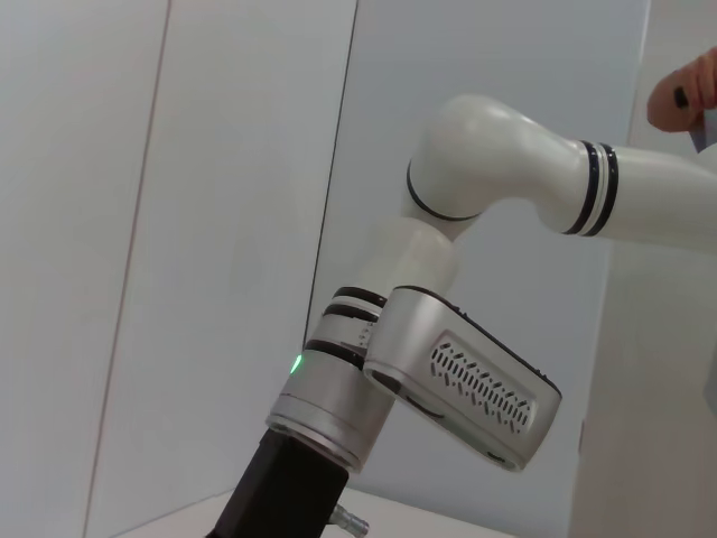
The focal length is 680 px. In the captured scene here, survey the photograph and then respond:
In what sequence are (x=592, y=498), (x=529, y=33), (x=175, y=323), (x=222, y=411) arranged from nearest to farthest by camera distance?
(x=175, y=323) < (x=222, y=411) < (x=529, y=33) < (x=592, y=498)

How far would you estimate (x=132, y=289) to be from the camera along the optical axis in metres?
0.624

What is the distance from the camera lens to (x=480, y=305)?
92.4 cm

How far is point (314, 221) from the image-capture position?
964 millimetres

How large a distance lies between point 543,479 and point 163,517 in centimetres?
47.8

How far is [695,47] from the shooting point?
1.786 metres

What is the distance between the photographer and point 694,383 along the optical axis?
1694mm

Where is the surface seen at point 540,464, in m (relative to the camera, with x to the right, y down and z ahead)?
(0.246, 0.250, 0.894)

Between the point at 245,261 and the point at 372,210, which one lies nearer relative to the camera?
the point at 245,261

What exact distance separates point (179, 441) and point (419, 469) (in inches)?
13.67

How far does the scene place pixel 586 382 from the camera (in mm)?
897

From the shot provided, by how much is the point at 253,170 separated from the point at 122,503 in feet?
1.244

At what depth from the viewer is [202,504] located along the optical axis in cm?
77.6

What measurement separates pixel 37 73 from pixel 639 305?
1566mm

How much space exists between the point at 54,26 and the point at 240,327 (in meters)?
0.408

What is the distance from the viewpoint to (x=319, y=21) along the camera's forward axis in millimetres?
889

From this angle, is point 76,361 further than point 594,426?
No

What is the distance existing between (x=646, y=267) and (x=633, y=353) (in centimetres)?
21.9

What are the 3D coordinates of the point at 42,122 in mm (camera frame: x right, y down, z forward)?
(-225, -109, 504)

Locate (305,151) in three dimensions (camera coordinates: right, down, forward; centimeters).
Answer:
(-6.1, -16.0, 90.7)

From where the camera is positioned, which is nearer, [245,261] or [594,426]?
[245,261]

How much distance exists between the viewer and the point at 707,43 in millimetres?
1780

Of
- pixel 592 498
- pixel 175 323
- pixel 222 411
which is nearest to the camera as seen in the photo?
pixel 175 323
